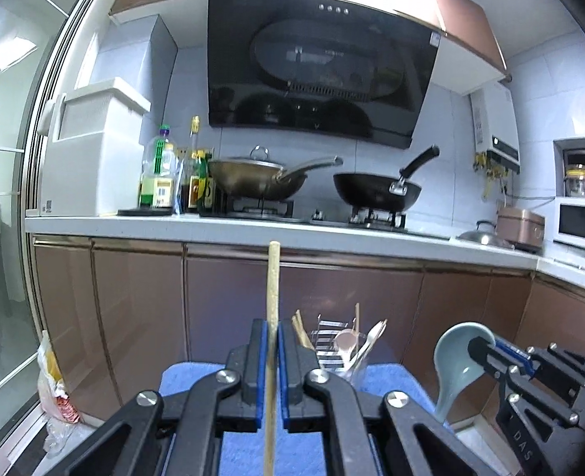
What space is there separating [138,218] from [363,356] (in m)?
0.538

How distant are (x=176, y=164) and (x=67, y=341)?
2.121 ft

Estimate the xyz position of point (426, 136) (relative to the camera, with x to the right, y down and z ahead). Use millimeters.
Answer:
(669, -512, 1081)

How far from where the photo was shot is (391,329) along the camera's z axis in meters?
0.571

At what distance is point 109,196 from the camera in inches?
19.79

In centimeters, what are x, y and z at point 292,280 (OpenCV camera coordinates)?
(-0.1, 8.8, 52.6)

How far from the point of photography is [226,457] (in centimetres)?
27.5

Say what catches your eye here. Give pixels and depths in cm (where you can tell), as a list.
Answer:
- wooden chopstick (272, 294)
- blue towel (251, 469): 25.8 cm
- spoon (458, 361)
- lidded wok (255, 177): 69.6 cm
- wire utensil holder (328, 345)
- plastic bag (52, 387)

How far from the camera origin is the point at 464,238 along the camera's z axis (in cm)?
94.6

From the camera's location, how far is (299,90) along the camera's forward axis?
2.421ft

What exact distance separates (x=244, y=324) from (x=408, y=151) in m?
1.047

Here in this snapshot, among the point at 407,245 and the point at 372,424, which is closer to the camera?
the point at 372,424

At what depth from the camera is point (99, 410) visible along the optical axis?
1.715ft

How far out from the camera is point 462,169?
1.121 meters

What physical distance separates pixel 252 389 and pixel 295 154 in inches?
41.06

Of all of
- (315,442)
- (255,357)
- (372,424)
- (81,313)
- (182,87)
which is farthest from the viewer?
(182,87)

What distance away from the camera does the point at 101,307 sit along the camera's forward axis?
489 millimetres

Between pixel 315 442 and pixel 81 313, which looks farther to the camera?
pixel 81 313
